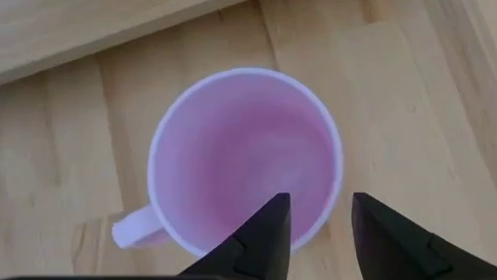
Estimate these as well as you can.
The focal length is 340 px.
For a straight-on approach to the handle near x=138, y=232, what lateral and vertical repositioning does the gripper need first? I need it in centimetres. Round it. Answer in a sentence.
The end effector points straight at the handle near x=138, y=232 after shifting 8cm left and 4cm down.

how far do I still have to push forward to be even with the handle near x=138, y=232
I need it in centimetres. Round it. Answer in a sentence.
The remaining forward travel before the fingers are even with the handle near x=138, y=232 is 4cm.

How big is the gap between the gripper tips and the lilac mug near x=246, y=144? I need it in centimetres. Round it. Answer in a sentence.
The Euclidean distance from the gripper fingertips to the lilac mug near x=246, y=144 is 11cm.

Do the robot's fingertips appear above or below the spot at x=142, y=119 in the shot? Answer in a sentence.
The robot's fingertips appear below the spot at x=142, y=119 in the shot.

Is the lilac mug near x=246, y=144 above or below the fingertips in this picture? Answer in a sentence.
The lilac mug near x=246, y=144 appears above the fingertips in the picture.

